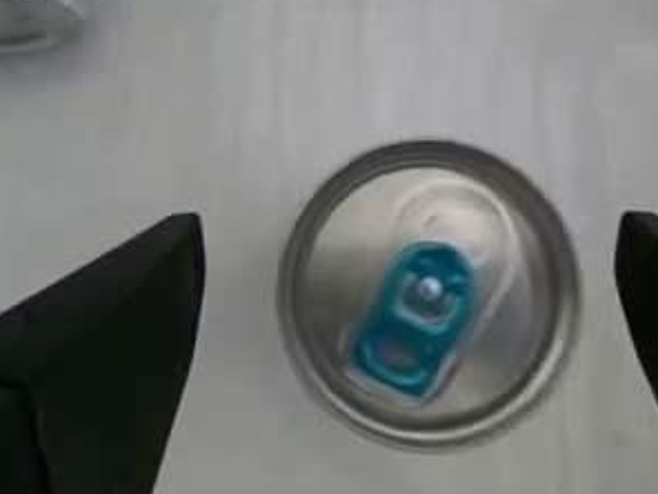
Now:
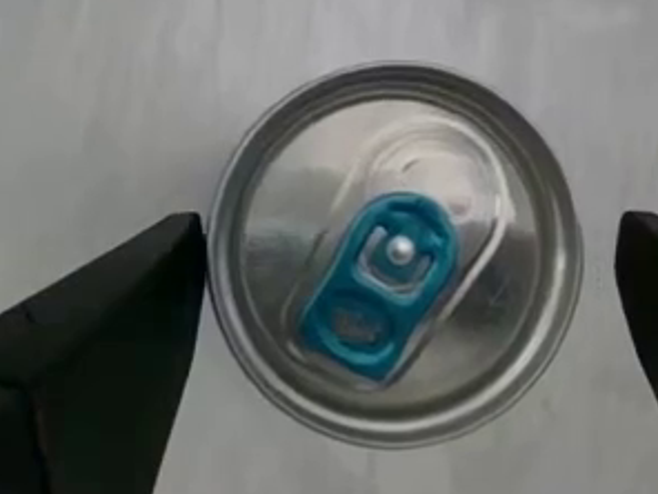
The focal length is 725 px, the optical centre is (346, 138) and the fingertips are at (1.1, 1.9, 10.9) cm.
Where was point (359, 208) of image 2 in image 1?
[393, 257]
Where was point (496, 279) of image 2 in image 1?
[513, 309]
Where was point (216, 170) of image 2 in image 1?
[279, 234]
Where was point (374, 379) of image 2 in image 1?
[415, 397]
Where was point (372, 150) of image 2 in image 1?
[401, 210]
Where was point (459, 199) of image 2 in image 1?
[474, 244]
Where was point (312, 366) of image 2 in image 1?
[364, 387]
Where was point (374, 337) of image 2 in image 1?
[413, 362]
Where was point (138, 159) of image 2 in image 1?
[216, 230]
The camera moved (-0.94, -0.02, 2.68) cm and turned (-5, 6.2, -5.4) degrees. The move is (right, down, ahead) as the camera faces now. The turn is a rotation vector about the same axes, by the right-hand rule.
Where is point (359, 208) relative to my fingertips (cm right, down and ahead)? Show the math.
Match in image 1: (393, 257)
Lens distortion: small
Without the rotation = (393, 257) rotated by (5, -6.2, 5.4) degrees = (306, 193)
Parallax in x = 306 - 359 = -53 px
Pixels from centre = 306 - 346 = -40 px
Depth = (focal length * move right - pixels from centre * move ahead) / parallax = (725 * (-0.94) - (-40) * 2.68) / (-53) = (-681.5 - (-107.2)) / (-53) = -574.3 / (-53) = 10.8 cm
Right of the camera = (x - centre x) * depth / focal length = (359 - 346) * 10.8 / 725 = 0.2 cm
Down from the camera = (y - centre y) * depth / focal length = (208 - 138) * 10.8 / 725 = 1.0 cm
From the fingertips = (right, down, depth) - fingertips = (0.2, 1.0, 10.8) - (1.1, 1.9, 10.9) = (-0.9, -0.9, -0.1) cm
Would the fingertips close on that exact spot? yes
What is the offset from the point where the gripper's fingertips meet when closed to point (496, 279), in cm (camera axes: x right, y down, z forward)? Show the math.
Match in image 1: (513, 309)
Lens distortion: small
Without the rotation = (513, 309) rotated by (5, -6.2, 5.4) degrees = (417, 252)
Parallax in x = 417 - 496 = -79 px
Pixels from centre = 417 - 346 = 71 px
Depth = (focal length * move right - pixels from centre * move ahead) / parallax = (725 * (-0.94) - 71 * 2.68) / (-79) = (-681.5 - 190.28) / (-79) = -871.78 / (-79) = 11.0 cm
Right of the camera = (x - centre x) * depth / focal length = (496 - 346) * 11.0 / 725 = 2.3 cm
Down from the camera = (y - centre y) * depth / focal length = (279 - 138) * 11.0 / 725 = 2.1 cm
From the fingertips = (right, down, depth) - fingertips = (2.3, 2.1, 11.0) - (1.1, 1.9, 10.9) = (1.2, 0.2, 0.1) cm
Would the fingertips close on that exact spot? yes
